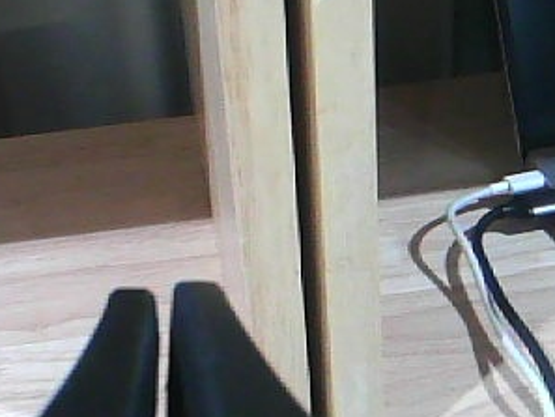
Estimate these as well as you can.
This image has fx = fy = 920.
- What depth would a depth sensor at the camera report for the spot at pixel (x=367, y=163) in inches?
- 10.6 in
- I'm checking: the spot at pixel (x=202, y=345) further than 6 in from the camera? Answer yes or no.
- No
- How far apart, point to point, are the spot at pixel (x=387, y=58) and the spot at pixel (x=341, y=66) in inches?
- 15.6 in
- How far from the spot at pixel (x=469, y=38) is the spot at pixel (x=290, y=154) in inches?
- 16.1 in
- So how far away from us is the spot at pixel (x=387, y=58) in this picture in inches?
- 25.2 in
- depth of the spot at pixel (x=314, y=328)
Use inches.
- 11.8 in
